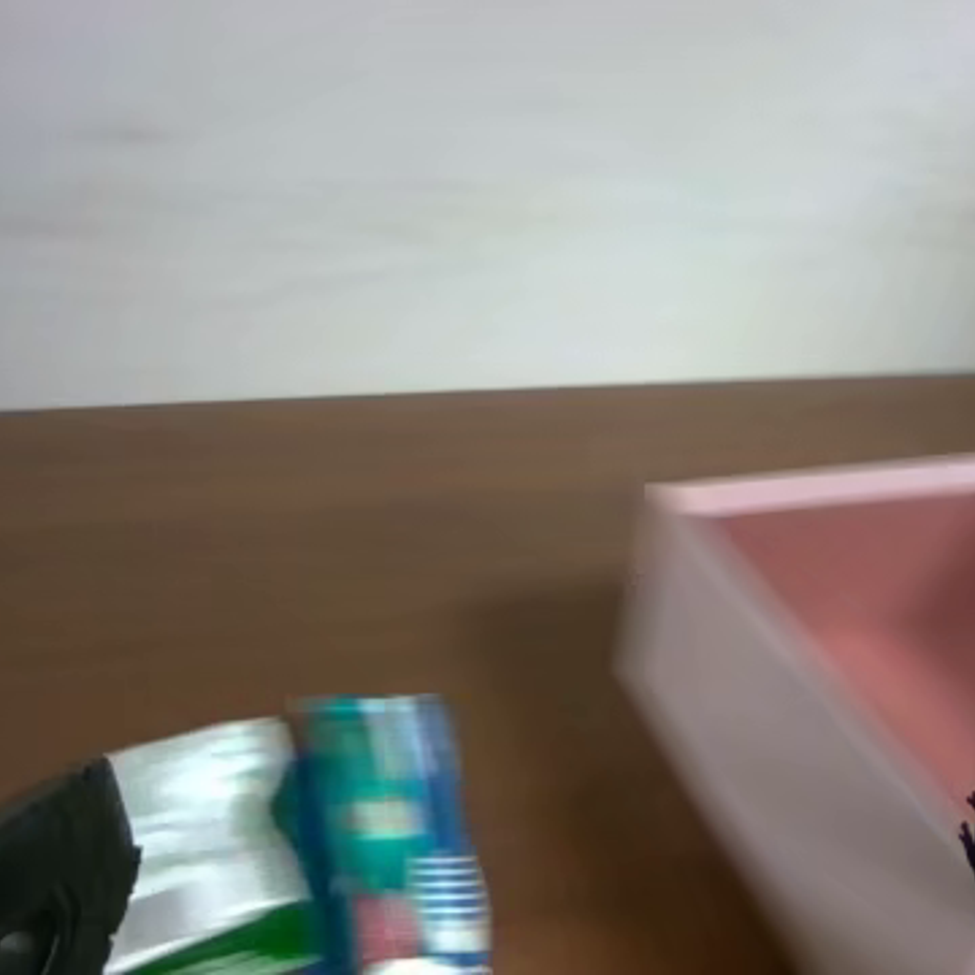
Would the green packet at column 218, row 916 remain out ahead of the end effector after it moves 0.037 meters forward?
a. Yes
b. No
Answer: a.
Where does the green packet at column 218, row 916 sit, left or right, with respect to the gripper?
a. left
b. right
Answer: a.
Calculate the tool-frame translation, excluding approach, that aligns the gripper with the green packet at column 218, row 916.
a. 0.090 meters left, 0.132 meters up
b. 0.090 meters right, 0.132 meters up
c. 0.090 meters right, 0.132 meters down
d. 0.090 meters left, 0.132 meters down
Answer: d.
